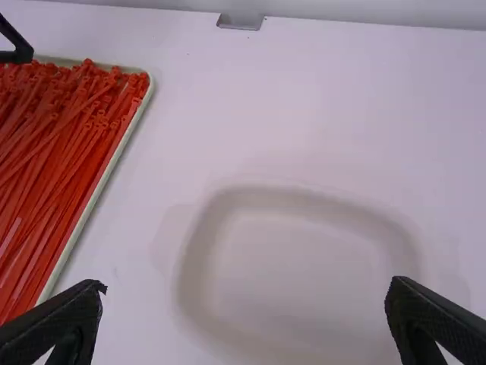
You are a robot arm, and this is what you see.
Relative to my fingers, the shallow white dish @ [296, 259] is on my right.
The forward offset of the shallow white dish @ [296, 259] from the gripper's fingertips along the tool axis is 0.14 m.
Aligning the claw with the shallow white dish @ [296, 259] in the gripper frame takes 0.05 m right and 0.10 m down.
